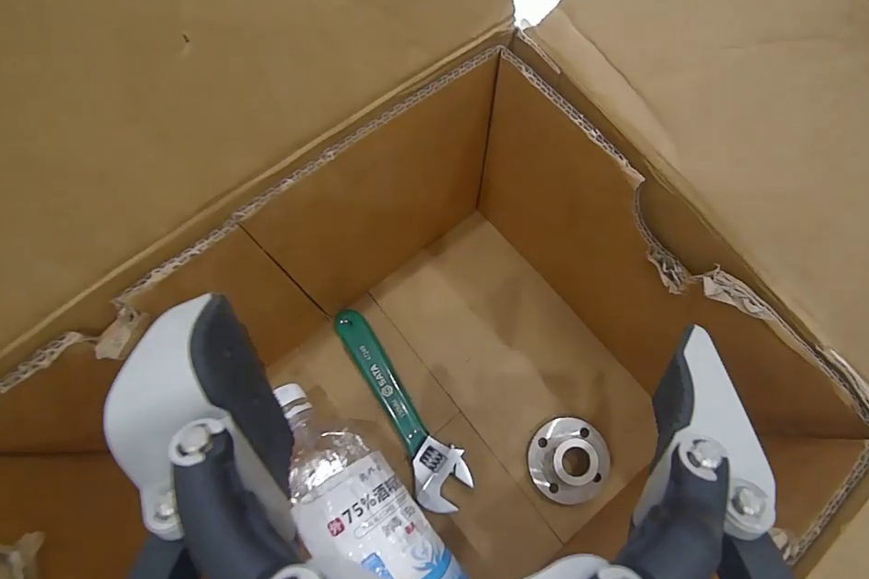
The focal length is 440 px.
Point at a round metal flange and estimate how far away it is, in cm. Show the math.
Position in the image: (570, 460)
Endpoints: (555, 419), (582, 501)
Size in the image = sqrt((582 - 555)^2 + (501 - 419)^2) = 86 px
Actual size: about 5.6 cm
Distance = focal length * actual size / size in the image = 440 * 5.6 / 86 = 28.7 cm
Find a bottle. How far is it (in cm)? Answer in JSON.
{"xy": [353, 510], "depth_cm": 22.6}
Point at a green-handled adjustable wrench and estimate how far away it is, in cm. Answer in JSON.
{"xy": [435, 460], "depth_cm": 28.9}
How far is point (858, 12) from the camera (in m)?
0.150
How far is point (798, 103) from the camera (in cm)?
16.4
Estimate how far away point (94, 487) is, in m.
0.212
